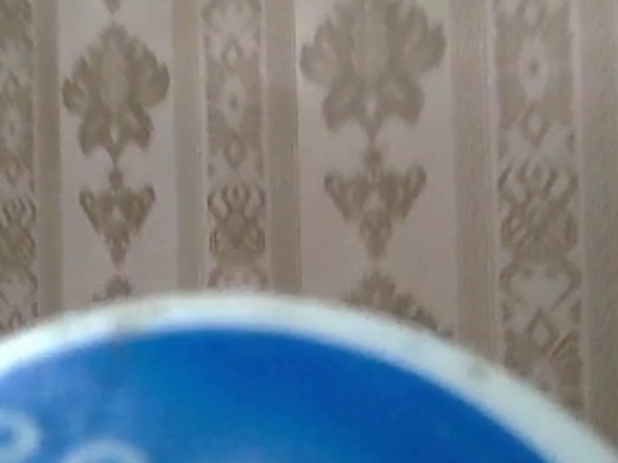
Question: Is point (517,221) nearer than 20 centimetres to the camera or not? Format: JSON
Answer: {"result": false}

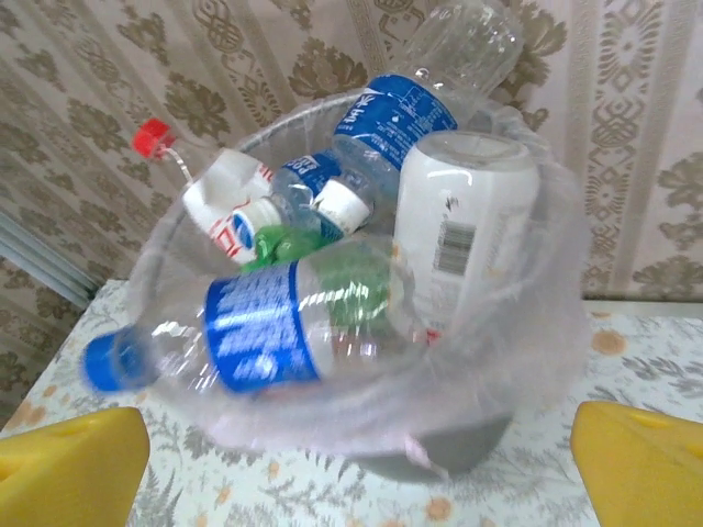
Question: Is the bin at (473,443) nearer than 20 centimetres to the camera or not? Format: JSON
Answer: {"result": false}

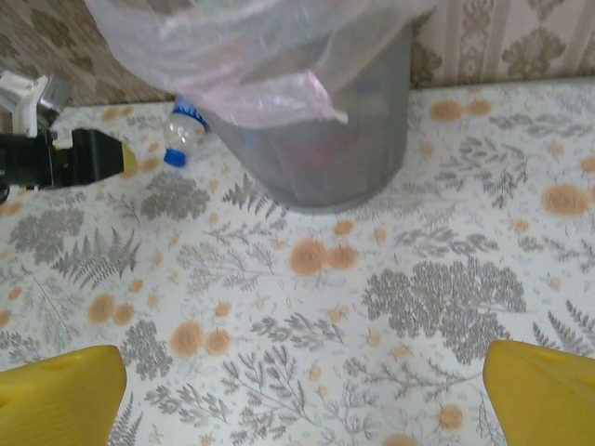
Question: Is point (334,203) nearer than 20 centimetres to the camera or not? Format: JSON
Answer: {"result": false}

